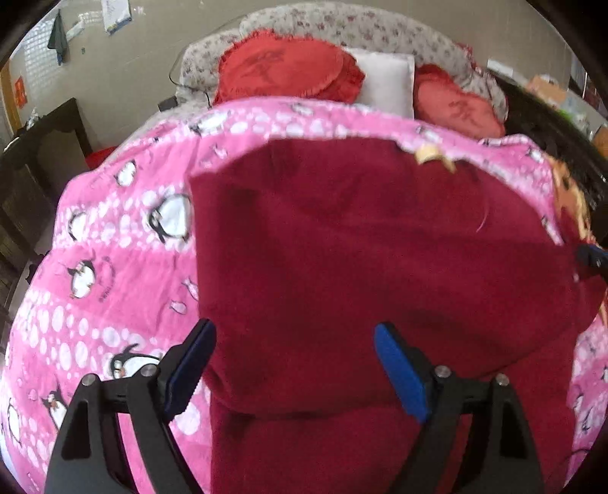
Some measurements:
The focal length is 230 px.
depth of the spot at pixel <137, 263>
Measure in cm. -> 16.8 centimetres
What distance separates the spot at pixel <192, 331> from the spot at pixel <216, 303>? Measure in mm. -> 39 millimetres
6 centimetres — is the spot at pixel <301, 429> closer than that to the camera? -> no
